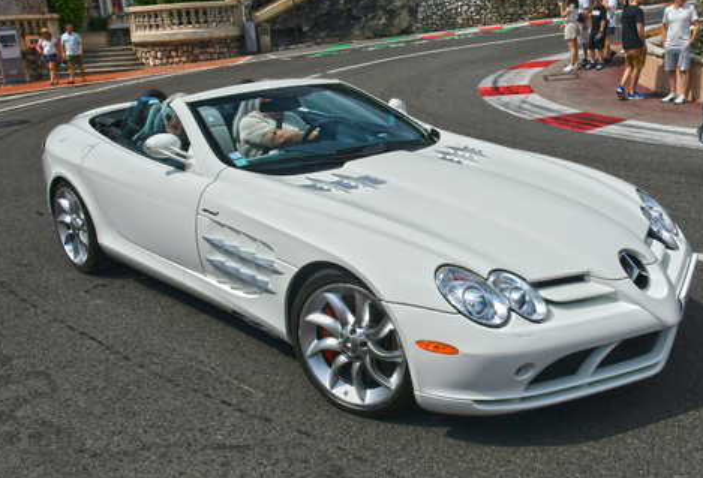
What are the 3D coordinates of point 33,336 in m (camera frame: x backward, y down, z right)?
(-4.68, 0.59, -1.92)

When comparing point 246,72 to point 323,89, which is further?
point 246,72

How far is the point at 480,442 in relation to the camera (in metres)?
3.28

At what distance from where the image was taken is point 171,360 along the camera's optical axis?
13.9 ft

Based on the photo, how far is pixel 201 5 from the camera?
1117 inches

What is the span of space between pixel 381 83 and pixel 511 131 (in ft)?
22.6

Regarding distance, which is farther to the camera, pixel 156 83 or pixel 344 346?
pixel 156 83

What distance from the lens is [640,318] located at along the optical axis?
3201mm

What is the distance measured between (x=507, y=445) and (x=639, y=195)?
1.85m

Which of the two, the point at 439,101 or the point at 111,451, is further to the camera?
the point at 439,101

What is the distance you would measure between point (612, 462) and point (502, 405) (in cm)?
50

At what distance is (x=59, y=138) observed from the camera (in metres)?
5.96

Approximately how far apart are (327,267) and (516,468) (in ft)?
3.99

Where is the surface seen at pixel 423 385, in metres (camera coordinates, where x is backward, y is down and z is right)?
(-3.18, 0.62, 0.31)

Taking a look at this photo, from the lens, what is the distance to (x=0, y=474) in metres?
3.30

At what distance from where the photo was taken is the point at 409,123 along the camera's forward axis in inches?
205

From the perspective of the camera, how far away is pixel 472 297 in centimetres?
310

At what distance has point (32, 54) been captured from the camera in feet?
89.1

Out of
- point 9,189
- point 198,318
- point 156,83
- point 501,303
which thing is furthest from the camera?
point 156,83

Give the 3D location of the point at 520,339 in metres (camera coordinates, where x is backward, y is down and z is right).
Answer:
(-3.00, 0.41, 0.69)

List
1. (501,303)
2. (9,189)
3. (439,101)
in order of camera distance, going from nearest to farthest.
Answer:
(501,303) → (9,189) → (439,101)

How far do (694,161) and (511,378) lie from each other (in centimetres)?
655

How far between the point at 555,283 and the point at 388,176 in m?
1.29
